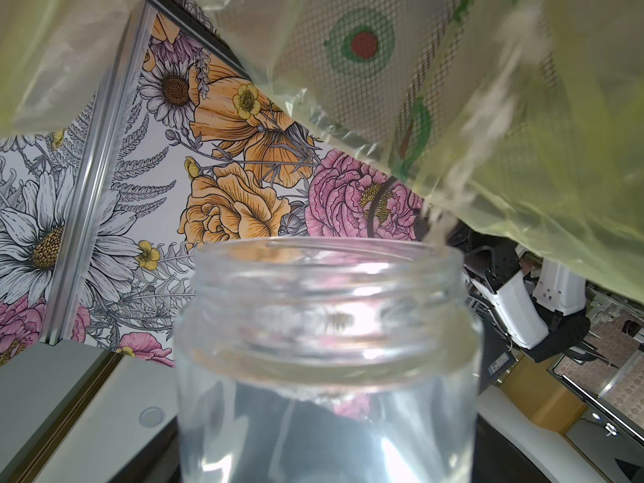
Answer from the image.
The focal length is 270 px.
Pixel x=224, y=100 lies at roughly 58.4 centimetres from the camera.
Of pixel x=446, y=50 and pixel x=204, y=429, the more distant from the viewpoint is pixel x=446, y=50.
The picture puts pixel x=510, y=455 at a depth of 6.5 centimetres.
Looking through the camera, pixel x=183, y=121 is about 58.4 centimetres away.
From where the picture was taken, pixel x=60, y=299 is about 58.6 centimetres away.
